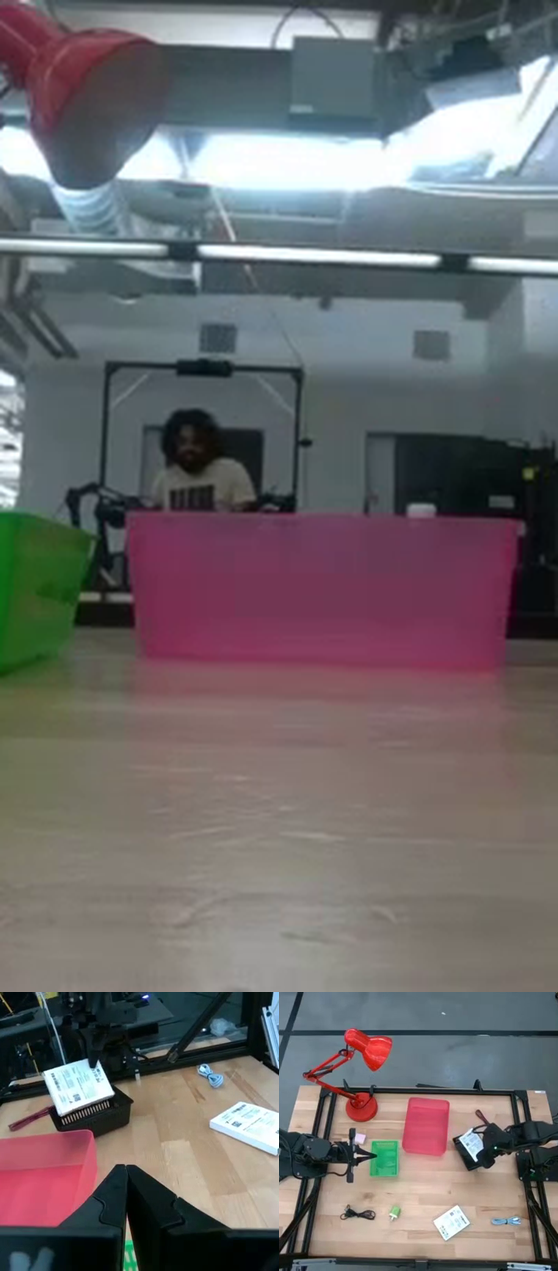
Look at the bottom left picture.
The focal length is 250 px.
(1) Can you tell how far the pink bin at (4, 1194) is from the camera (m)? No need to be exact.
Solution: About 0.39 meters.
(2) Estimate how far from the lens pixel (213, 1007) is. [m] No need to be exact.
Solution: Roughly 0.63 meters from the viewpoint.
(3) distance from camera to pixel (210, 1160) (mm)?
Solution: About 409 millimeters from the camera.
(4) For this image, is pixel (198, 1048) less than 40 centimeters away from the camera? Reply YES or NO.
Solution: NO
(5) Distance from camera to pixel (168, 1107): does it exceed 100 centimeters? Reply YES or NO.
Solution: NO
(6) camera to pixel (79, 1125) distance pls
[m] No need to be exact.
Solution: About 0.46 meters.
